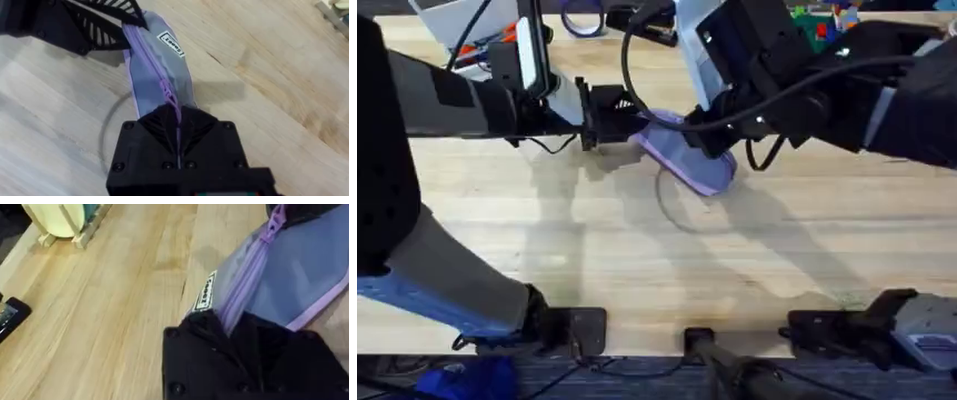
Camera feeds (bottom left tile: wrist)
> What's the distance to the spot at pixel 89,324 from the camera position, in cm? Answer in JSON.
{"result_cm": 32.8}
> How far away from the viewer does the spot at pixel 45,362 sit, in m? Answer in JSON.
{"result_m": 0.305}
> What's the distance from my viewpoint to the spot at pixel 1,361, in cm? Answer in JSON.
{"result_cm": 31.7}
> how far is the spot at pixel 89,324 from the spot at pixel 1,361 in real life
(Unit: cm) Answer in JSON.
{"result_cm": 11.4}
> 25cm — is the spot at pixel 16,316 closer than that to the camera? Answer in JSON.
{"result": false}
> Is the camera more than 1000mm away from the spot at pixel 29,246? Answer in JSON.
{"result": false}
